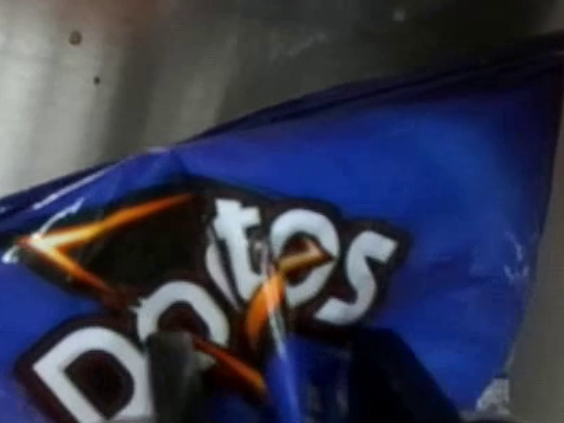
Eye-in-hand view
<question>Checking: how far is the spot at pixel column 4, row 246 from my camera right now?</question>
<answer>16.4 centimeters</answer>
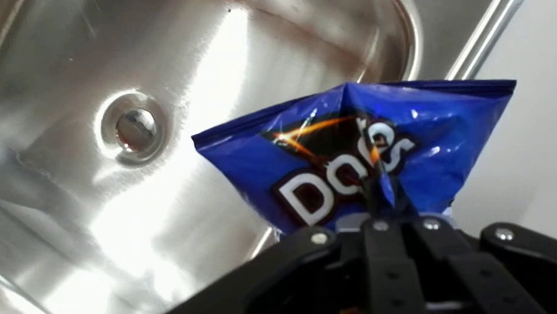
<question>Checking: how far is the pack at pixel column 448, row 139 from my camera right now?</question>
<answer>15.2 centimeters</answer>
